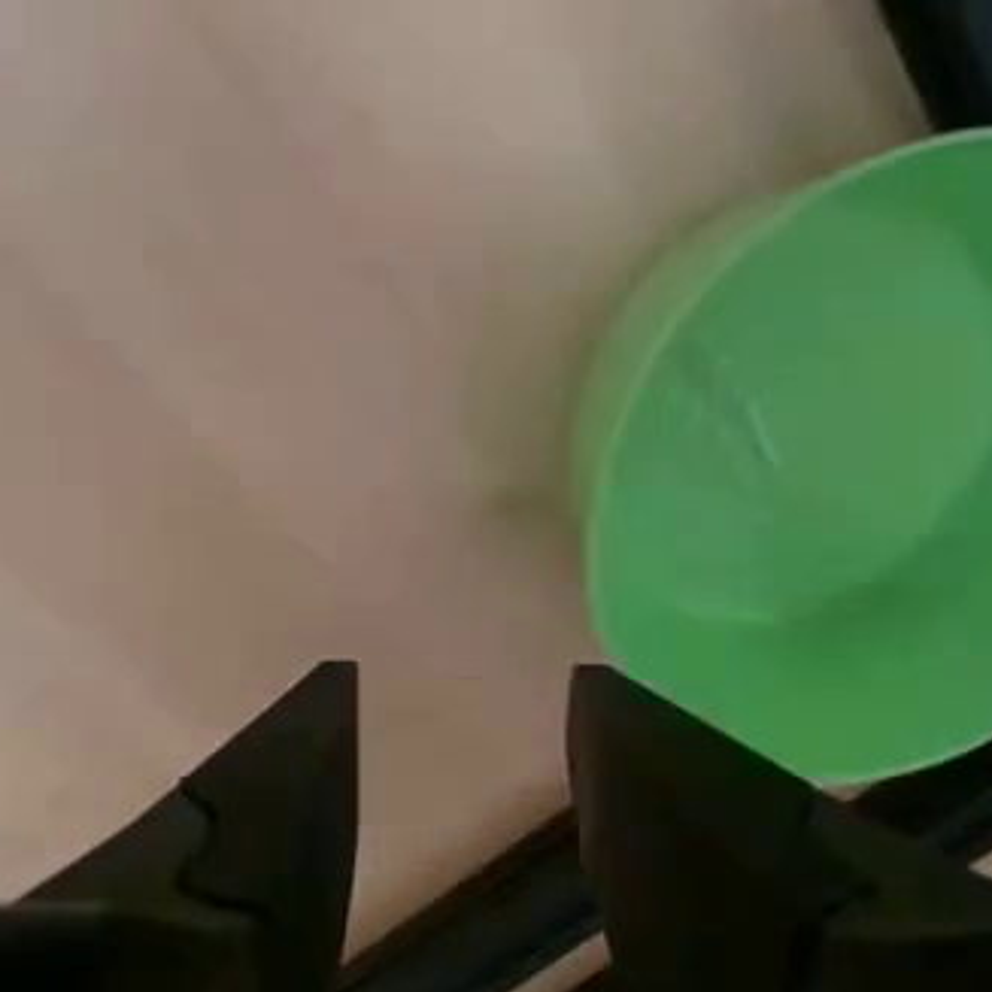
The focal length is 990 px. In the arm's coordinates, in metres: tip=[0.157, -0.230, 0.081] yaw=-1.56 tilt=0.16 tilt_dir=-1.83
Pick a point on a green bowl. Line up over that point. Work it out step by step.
Green bowl: at (905, 456)
Going straight down, the gripper lands at: (367, 458)
Gap right in the picture ≈ 0.117 m
Gap up in the picture ≈ -0.005 m
Picture right, in the arm's axes = (cos(yaw), sin(yaw)) = (cos(-1.56), sin(-1.56)) = (0.011, -1.000)
Picture up, in the arm's axes = (-sin(yaw), cos(yaw)) = (1.000, 0.011)
Move = gap right × picture right + gap up × picture up = 0.117 × (0.011, -1.000) + (-0.005) × (1.000, 0.011) = (-0.004, -0.117) m
Target = tip + move = (0.157, -0.230) + (-0.004, -0.117) = (0.153, -0.347) m
Length of the move = √((-0.004)² + (-0.117)²) = 0.117 m
Lined up already (within 0.02 m)? 0.117 ≥ 0.02, so no
